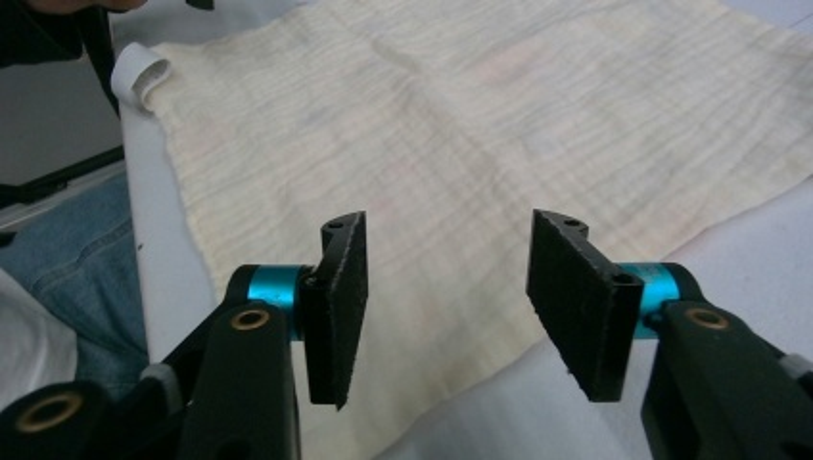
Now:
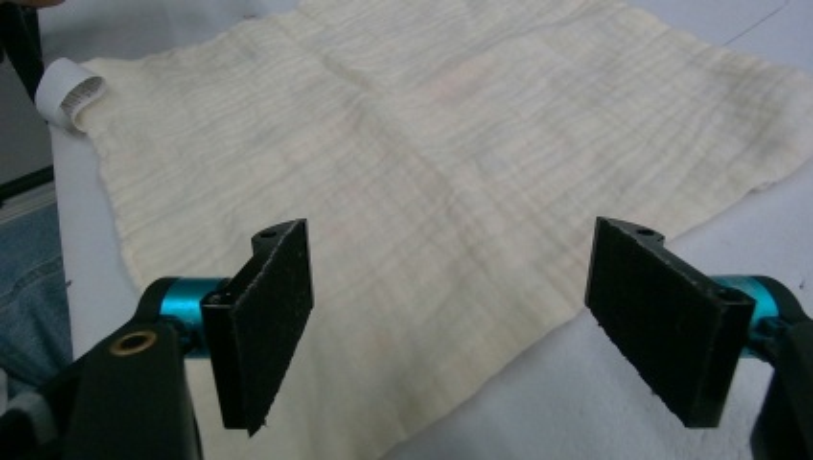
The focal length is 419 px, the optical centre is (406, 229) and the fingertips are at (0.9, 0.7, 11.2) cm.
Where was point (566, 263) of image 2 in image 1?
[611, 241]
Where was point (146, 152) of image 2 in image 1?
[207, 129]
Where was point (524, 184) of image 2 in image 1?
[570, 165]
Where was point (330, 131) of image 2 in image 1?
[379, 111]
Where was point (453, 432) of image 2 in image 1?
[493, 393]
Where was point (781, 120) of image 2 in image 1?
out of view
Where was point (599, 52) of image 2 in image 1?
[652, 35]
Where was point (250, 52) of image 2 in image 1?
[302, 37]
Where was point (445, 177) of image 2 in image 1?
[491, 156]
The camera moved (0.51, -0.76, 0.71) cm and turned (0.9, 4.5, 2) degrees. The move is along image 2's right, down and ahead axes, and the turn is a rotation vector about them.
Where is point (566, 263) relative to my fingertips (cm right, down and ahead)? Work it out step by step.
In image 1: (611, 241)
Lens distortion: small
Corrected for the turn = (611, 241) rotated by (-0.9, -4.5, -2) degrees = (572, 241)
Disparity in y = 241 − 263 = -22 px
Pixels from centre = 241 − 229 = 12 px
Depth = (focal length × move down − pixels from centre × move ahead) ÷ disparity = (419 × (-0.76) − 12 × 0.71) ÷ (-22) = (-318.44 − 8.52) ÷ (-22) = -326.96 ÷ (-22) = 14.9 cm
Right of the camera = (x − centre x) × depth ÷ focal length = (566 − 406) × 14.9 ÷ 419 = 5.7 cm
Down from the camera = (y − centre y) × depth ÷ focal length = (263 − 229) × 14.9 ÷ 419 = 1.2 cm
Offset = (right, down, depth) − fingertips = (5.7, 1.2, 14.9) − (0.9, 0.7, 11.2) = (4.8, 0.5, 3.7) cm
Between the fingers? no
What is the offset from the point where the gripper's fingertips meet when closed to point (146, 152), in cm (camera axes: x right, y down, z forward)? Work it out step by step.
In image 1: (207, 129)
Lens distortion: small, but the point shifts too little to triangulate reliably
Depth by eye ≈ 22.4 cm
Right of the camera = (x − centre x) × depth ÷ focal length = (146 − 406) × 22.4 ÷ 419 = -13.9 cm
Down from the camera = (y − centre y) × depth ÷ focal length = (152 − 229) × 22.4 ÷ 419 = -4.1 cm
Offset = (right, down, depth) − fingertips = (-13.9, -4.1, 22.4) − (0.9, 0.7, 11.2) = (-14.8, -4.8, 11.2) cm
Between the fingers? no
